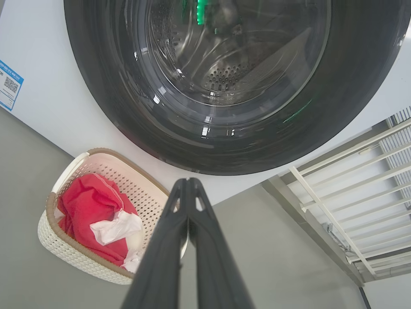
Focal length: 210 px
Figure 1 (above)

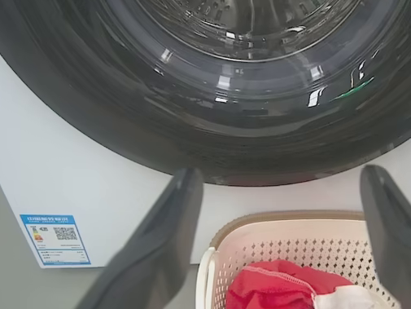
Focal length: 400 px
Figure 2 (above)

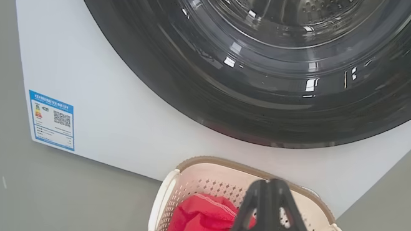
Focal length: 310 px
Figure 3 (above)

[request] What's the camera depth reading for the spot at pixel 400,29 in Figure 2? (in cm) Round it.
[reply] 34 cm
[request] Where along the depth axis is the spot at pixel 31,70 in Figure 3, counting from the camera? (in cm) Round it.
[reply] 50 cm
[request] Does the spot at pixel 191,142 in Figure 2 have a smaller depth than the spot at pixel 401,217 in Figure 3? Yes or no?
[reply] Yes
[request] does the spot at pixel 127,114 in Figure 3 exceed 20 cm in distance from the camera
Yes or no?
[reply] Yes
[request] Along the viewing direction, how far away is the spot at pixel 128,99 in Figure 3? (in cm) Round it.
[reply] 49 cm
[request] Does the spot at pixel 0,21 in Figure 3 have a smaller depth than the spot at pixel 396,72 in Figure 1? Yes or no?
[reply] No
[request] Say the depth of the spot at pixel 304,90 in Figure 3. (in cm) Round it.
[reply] 39 cm
